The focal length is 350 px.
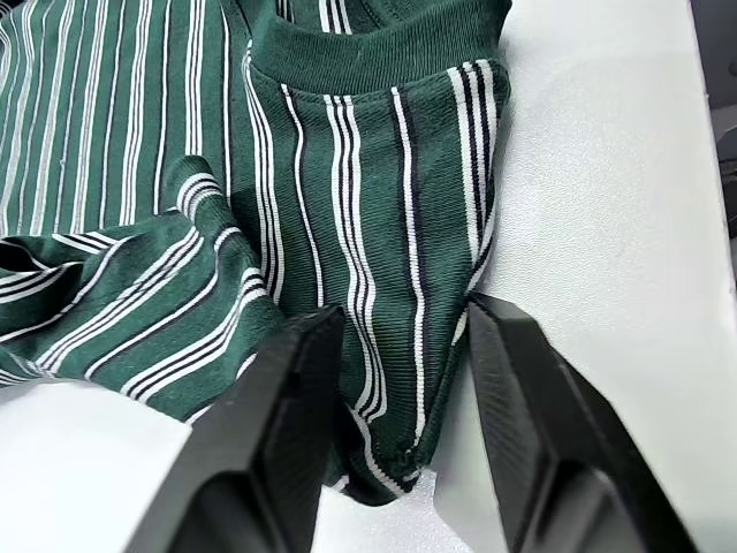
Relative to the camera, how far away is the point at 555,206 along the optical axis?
0.333ft

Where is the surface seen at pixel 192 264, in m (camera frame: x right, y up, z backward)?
(-0.075, 0.013, -0.139)

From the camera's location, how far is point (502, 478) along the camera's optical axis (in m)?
0.070

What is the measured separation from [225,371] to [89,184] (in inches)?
5.85

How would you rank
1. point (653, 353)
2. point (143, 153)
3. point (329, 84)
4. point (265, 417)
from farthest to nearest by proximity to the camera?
1. point (143, 153)
2. point (329, 84)
3. point (653, 353)
4. point (265, 417)

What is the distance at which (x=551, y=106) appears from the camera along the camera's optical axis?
4.14 inches

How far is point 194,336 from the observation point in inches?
5.22

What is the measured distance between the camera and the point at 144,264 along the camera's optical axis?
0.489 feet

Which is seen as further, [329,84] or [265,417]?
[329,84]

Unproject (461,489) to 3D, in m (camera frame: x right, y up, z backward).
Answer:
(0.023, -0.056, -0.101)

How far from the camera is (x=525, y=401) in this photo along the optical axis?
6.0cm

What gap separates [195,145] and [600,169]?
0.160 meters

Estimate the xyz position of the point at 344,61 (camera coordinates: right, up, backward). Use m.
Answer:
(-0.013, 0.080, -0.120)

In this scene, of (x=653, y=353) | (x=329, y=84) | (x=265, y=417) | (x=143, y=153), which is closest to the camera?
(x=265, y=417)

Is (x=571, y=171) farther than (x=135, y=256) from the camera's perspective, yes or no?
No

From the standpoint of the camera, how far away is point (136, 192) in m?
0.167

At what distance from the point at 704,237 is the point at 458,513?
0.326 feet

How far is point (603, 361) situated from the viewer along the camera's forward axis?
9.2 centimetres

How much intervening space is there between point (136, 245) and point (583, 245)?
0.563ft

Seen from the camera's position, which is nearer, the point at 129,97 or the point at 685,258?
the point at 685,258

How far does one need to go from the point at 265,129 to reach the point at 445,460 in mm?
135

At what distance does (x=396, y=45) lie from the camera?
109mm

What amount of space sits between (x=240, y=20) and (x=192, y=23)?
0.032 meters
